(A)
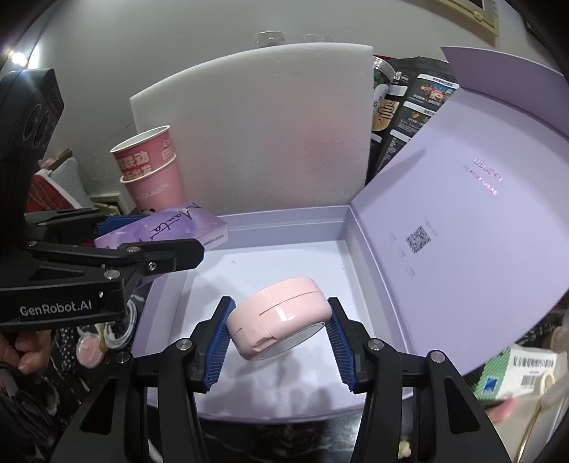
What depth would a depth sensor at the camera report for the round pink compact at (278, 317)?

Roughly 77 millimeters.

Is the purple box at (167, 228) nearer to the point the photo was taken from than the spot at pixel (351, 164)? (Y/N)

Y.

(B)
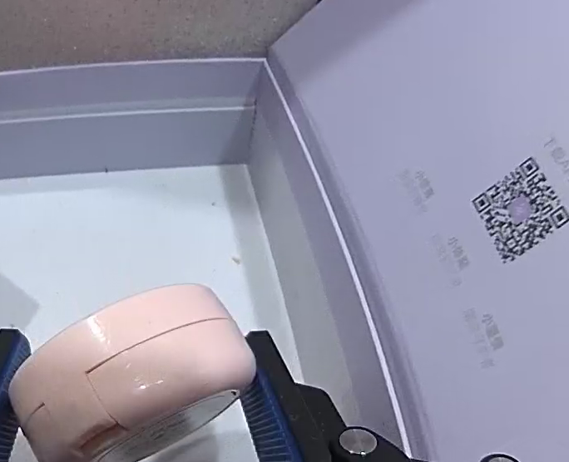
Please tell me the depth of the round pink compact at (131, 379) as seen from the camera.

Roughly 78 millimeters.

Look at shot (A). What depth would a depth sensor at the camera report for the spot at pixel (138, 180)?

Roughly 222 millimeters.

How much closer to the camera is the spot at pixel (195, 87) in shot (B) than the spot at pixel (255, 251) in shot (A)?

101 millimeters.

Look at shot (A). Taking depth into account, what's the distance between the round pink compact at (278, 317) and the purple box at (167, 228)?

Roughly 101 millimeters.

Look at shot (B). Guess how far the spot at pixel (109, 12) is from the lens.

Roughly 169 millimeters.

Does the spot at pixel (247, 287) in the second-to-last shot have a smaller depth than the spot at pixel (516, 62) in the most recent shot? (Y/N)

N.

